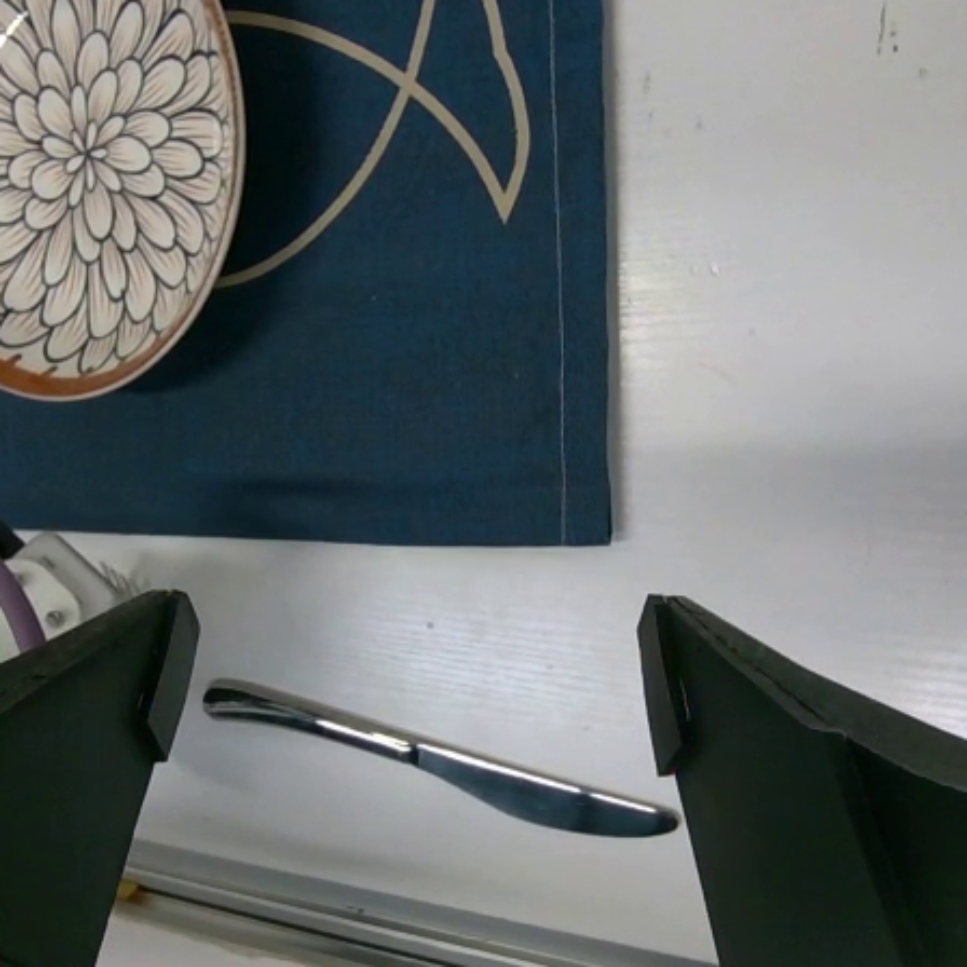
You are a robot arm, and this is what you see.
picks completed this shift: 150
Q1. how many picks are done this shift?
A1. 150 picks are done this shift.

Q2. What is the fingertip distance to the knife at (x=428, y=758)? No need to be exact.
A2. 24 cm

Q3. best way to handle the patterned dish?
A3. Gently by the rim, keep it level

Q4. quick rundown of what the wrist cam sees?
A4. A shiny metal table knife lies on a white surface between two dark gripper jaws. Above it is a dark blue cloth with beige curved lines, and a flower-patterned dish with a brown rim sits on it at the upper left. Part of a white object with a purple cable or tube shows at the left edge.

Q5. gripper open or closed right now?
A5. Open, jaws wide apart

